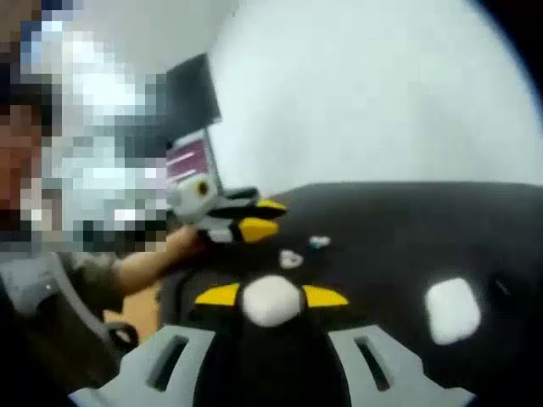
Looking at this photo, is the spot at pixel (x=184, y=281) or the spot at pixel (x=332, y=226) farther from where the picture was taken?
spot at pixel (x=332, y=226)
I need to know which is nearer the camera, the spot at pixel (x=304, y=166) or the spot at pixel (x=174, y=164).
spot at pixel (x=174, y=164)
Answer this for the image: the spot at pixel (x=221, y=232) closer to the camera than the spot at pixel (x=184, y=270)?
Yes
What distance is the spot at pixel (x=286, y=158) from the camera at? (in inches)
39.2
